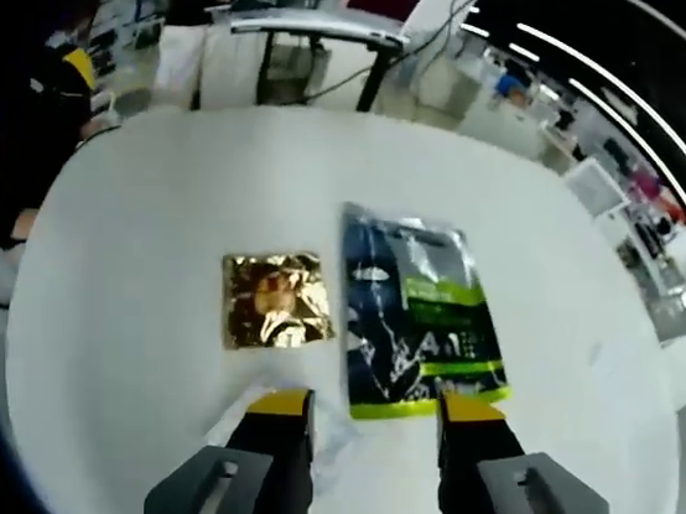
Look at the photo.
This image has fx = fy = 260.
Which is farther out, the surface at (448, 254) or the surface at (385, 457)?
From the camera's viewpoint, the farther of the surface at (448, 254) and the surface at (385, 457) is the surface at (448, 254).
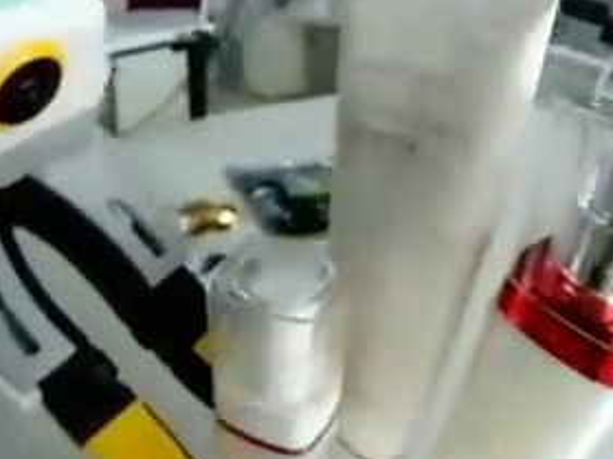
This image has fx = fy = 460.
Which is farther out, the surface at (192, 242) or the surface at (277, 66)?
From the camera's viewpoint, the farther of the surface at (192, 242) and the surface at (277, 66) is the surface at (277, 66).
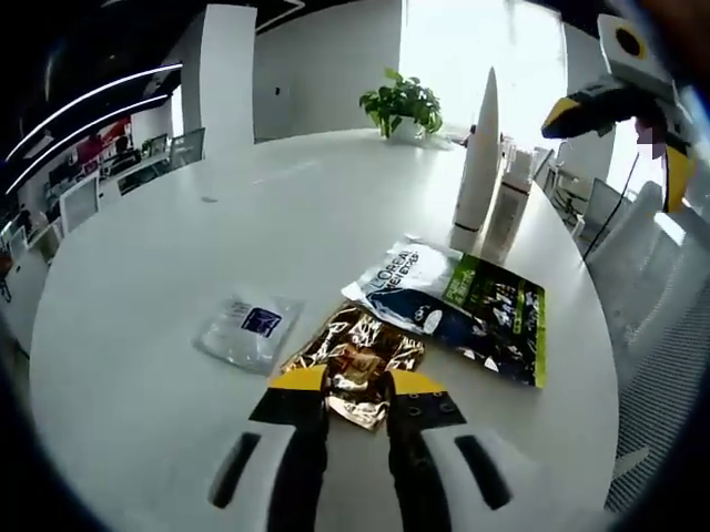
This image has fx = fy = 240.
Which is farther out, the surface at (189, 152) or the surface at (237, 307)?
From the camera's viewpoint, the farther of the surface at (189, 152) and the surface at (237, 307) is the surface at (189, 152).
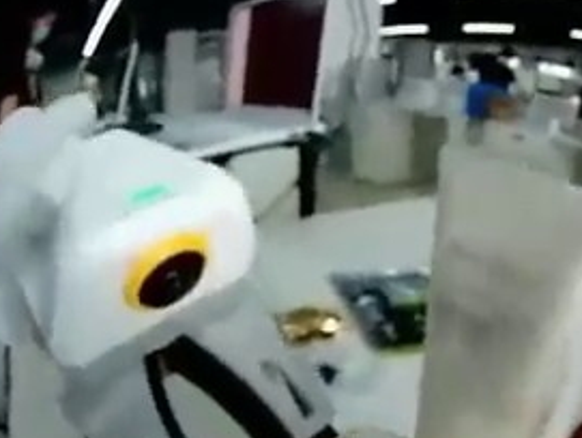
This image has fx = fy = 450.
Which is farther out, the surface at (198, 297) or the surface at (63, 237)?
From the camera's viewpoint, the farther of the surface at (198, 297) and the surface at (63, 237) is the surface at (198, 297).
